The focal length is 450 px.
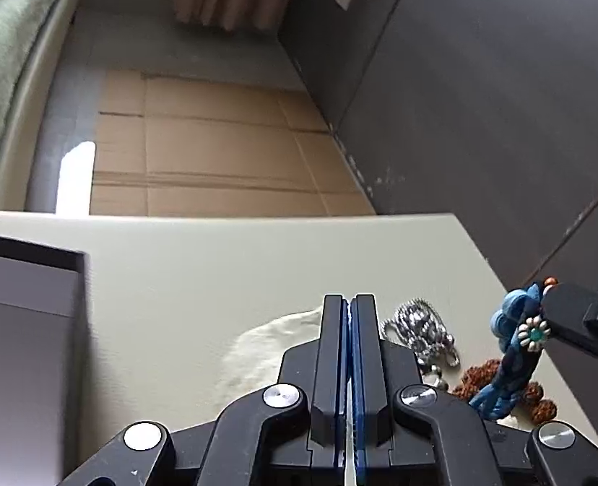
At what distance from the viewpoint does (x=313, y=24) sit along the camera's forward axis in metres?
1.40

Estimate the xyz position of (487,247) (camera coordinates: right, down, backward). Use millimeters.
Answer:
(356, 14, -793)

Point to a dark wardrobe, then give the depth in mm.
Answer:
[594, 15], 533 mm

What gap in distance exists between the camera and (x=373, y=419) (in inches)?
3.03

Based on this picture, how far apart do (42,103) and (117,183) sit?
0.24 meters

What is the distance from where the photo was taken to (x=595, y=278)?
0.58 metres

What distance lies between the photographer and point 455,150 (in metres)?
0.86

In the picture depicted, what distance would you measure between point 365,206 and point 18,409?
3.300ft

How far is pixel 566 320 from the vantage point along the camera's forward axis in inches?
5.88

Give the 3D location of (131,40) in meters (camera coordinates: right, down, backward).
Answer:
(-0.587, -0.663, -1.321)

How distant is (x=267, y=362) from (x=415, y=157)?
0.82 metres

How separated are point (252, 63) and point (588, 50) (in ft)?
3.80

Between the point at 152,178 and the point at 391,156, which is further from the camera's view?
the point at 391,156

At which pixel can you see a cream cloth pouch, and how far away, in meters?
(269, 340), 0.262 meters

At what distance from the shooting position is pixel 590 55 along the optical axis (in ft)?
1.82

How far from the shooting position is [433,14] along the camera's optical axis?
0.88 metres

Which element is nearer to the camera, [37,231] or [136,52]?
[37,231]

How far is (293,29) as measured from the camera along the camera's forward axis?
1.54 metres

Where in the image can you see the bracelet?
(511,362)

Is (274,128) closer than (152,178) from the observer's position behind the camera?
No
